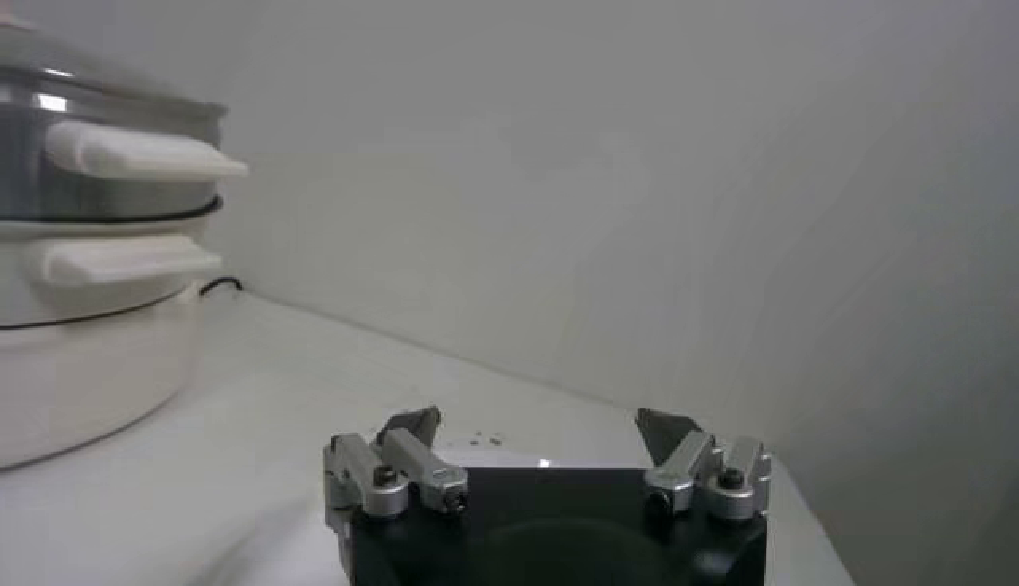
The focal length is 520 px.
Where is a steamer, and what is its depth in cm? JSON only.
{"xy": [78, 239], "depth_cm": 27.2}
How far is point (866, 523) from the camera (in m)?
0.550
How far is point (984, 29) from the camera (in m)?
0.441
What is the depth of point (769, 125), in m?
0.491
